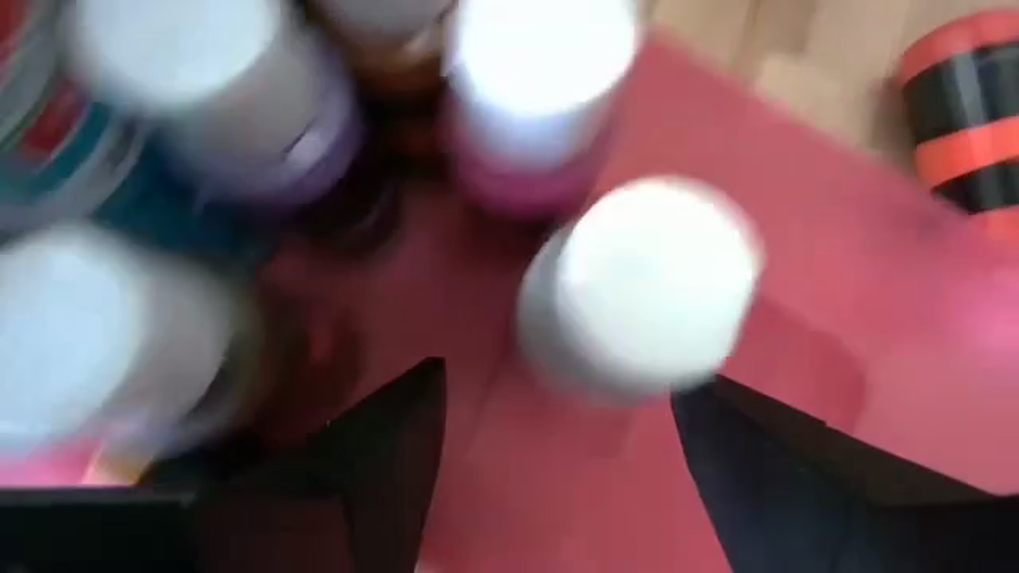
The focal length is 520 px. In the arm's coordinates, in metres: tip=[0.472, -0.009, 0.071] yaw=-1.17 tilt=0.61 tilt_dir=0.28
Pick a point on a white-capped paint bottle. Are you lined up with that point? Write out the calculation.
White-capped paint bottle: pixel (642, 276)
Where the gripper would land if lowered straight down: (561, 381)
Error right in the picture ~ 0.002 m
Error up in the picture ~ 0.009 m
Picture right, in the arm's axes = (cos(yaw), sin(yaw)) = (cos(-1.17), sin(-1.17)) = (0.390, -0.921)
Picture up, in the arm's axes = (-sin(yaw), cos(yaw)) = (0.921, 0.390)
Move = error right * picture right + error up * picture up = 0.002 * (0.390, -0.921) + 0.009 * (0.921, 0.390) = (0.009, 0.002) m
New position = tip + move = (0.472, -0.009) + (0.009, 0.002) = (0.481, -0.007) m
Distance to move = sqrt(0.009**2 + 0.002**2) = 0.009 m
Lined up (within 0.02 m)? 0.009 < 0.02, so yes
